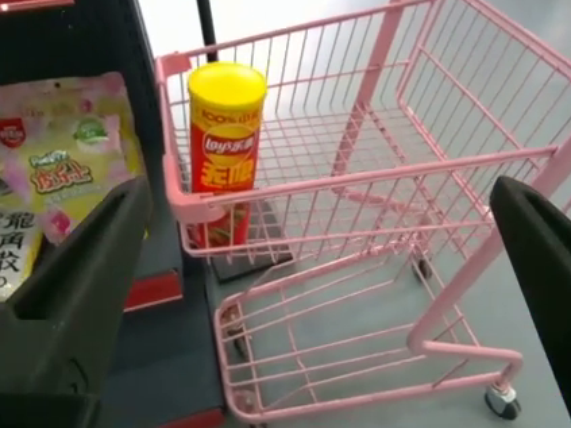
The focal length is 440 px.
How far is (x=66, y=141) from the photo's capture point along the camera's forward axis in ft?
1.803

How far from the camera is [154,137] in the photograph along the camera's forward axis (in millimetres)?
768

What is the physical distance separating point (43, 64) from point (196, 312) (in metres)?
0.608

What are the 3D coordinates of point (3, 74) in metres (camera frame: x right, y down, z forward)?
(-0.428, -0.211, 0.660)

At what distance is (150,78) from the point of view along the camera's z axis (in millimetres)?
728

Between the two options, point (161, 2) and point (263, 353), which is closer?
point (263, 353)

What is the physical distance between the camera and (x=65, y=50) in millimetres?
661

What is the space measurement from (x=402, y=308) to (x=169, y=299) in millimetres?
707

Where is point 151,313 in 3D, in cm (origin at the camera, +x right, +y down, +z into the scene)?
(-30.9, 23.1, 102.1)

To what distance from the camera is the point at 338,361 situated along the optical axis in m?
1.048

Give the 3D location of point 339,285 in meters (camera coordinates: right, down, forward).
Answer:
(0.145, 0.194, 1.203)

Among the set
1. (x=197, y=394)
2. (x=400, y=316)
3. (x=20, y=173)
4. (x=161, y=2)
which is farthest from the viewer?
(x=161, y=2)

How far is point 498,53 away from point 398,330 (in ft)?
5.442

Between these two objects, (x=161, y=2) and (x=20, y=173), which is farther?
(x=161, y=2)

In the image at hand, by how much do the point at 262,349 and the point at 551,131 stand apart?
1.463 meters

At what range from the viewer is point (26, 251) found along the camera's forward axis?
0.628m

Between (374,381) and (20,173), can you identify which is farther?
(374,381)

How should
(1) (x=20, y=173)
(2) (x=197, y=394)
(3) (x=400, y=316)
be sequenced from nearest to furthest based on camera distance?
(1) (x=20, y=173)
(2) (x=197, y=394)
(3) (x=400, y=316)

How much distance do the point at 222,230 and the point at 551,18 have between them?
2838 millimetres

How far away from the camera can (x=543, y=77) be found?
2024mm

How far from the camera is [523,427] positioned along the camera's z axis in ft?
3.394

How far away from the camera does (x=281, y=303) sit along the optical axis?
113.8 centimetres

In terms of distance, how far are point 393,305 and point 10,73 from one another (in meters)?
0.970
